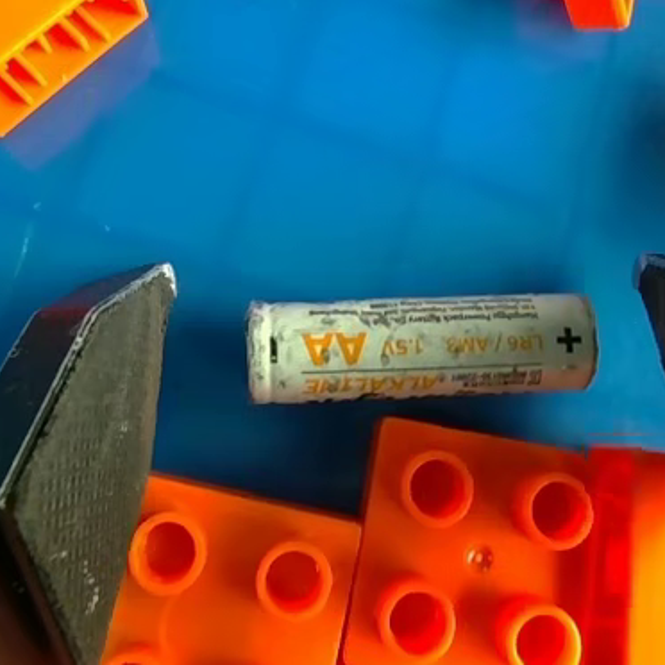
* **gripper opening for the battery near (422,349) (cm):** 1.3
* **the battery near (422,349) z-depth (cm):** 9.4
